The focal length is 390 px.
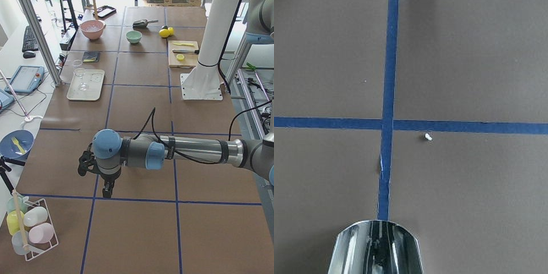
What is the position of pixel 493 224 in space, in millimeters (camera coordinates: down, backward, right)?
(79, -359, 73)

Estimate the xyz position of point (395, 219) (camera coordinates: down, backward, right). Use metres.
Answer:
(0.076, -0.358, -0.014)

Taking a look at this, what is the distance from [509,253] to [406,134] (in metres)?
0.140

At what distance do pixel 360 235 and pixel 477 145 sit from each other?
0.134 m

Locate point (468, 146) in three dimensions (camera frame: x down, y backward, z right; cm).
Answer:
(0.9, -36.8, 5.2)

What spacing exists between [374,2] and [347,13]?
0.028 meters

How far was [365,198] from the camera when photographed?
36.0 cm

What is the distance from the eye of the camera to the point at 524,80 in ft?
1.236

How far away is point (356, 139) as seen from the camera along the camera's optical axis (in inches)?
14.48

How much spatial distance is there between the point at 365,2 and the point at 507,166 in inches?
8.12

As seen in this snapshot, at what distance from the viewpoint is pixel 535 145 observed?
36.9 centimetres

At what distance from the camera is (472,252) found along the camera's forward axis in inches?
13.98

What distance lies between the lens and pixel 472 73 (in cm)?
37.7

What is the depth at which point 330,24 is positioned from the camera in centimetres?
38.3

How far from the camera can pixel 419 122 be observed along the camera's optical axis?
1.215ft

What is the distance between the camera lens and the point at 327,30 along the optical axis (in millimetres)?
382

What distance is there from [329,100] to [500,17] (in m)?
0.178

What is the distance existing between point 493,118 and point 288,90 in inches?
7.71
